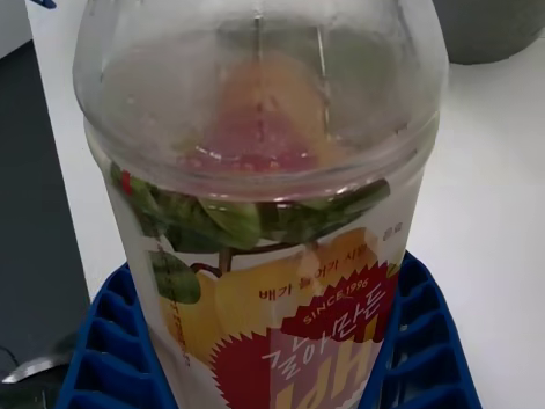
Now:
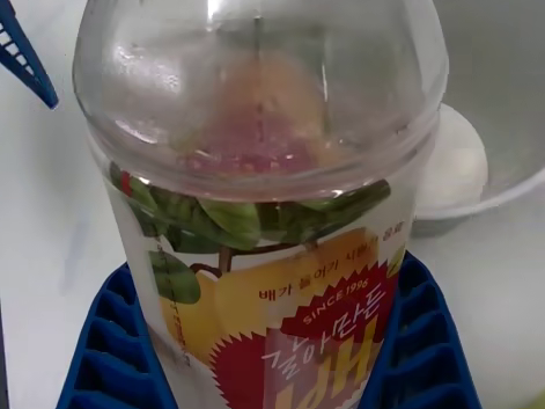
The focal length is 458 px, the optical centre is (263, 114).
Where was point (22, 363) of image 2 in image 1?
[96, 244]
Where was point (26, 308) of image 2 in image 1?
[95, 195]
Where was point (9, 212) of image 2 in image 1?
[70, 117]
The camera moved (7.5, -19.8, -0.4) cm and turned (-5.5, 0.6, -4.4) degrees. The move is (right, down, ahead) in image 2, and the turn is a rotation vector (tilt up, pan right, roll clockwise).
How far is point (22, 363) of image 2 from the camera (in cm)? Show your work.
In image 1: (96, 244)
Lens distortion: small
With the camera's turn undone = (96, 244) rotated by (5.5, -0.6, 4.4) degrees = (86, 185)
Parallax in y = 185 − 363 = -178 px
Pixels from centre = 185 − 114 = 71 px
Depth = (focal length × move down − pixels from centre × move ahead) / parallax = (458 × (-19.8) − 71 × (-0.4)) / (-178) = (-9068.4 − (-28.4)) / (-178) = -9040 / (-178) = 50.8 cm
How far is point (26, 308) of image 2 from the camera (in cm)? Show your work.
In image 1: (95, 195)
Lens distortion: small
With the camera's turn undone = (95, 195) rotated by (5.5, -0.6, 4.4) degrees = (87, 137)
Parallax in y = 137 − 308 = -171 px
Pixels from centre = 137 − 114 = 23 px
Depth = (focal length × move down − pixels from centre × move ahead) / parallax = (458 × (-19.8) − 23 × (-0.4)) / (-171) = (-9068.4 − (-9.2)) / (-171) = -9059.2 / (-171) = 53.0 cm
